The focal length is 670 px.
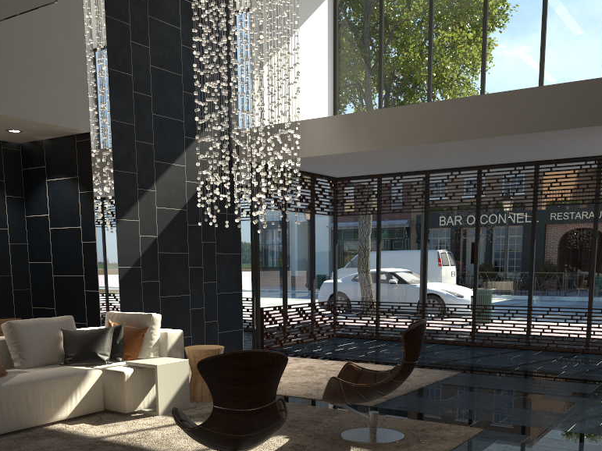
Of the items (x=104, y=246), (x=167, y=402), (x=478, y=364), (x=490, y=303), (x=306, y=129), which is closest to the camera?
(x=167, y=402)

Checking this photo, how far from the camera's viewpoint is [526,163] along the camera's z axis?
10.4 meters

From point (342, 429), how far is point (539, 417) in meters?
1.81

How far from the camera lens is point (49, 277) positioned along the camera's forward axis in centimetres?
836

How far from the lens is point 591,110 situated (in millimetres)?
7782

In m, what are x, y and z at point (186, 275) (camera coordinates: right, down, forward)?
(-1.53, 0.67, 9.07)

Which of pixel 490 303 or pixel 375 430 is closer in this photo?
pixel 375 430

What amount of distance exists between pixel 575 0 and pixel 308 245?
5185mm

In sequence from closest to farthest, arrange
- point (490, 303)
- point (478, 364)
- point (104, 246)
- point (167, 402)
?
point (167, 402) < point (104, 246) < point (478, 364) < point (490, 303)

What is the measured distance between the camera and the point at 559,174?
10.1m

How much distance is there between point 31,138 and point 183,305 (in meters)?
2.66

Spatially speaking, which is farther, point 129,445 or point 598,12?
point 598,12

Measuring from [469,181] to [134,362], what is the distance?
21.8 ft

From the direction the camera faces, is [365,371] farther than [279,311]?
No

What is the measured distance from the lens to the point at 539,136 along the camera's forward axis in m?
8.37

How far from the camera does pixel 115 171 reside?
8.21 meters

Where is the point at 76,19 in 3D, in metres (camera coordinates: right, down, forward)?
(-2.42, -2.15, 7.93)

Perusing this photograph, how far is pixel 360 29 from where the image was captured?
12150 millimetres

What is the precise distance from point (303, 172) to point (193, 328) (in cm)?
351

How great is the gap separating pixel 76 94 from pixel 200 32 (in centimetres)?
234

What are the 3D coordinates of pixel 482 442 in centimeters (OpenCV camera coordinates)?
(137, 161, 484)

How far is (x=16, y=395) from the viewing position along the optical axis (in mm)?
5189

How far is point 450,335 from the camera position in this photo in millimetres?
10915
